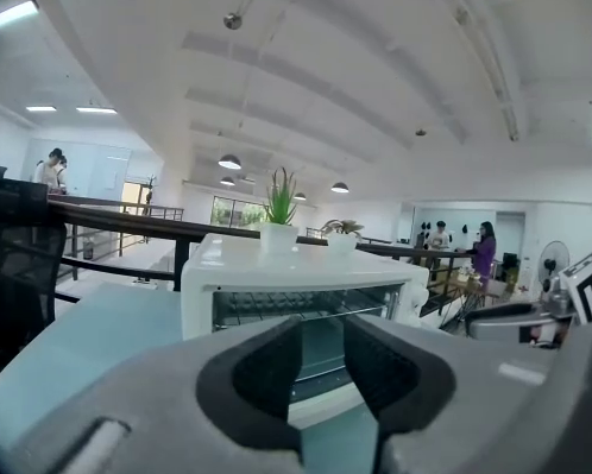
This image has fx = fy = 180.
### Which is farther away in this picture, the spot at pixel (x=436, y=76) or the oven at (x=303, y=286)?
The spot at pixel (x=436, y=76).

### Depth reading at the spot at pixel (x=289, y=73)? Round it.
Roughly 2.5 m.

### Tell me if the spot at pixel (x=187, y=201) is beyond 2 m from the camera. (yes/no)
Yes.

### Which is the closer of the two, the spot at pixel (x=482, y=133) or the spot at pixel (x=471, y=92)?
The spot at pixel (x=471, y=92).

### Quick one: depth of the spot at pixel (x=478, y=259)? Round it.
Roughly 1.9 m.

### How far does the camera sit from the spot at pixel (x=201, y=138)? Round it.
Roughly 4.4 m.

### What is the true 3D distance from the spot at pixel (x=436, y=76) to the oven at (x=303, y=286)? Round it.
Roughly 3.6 m.

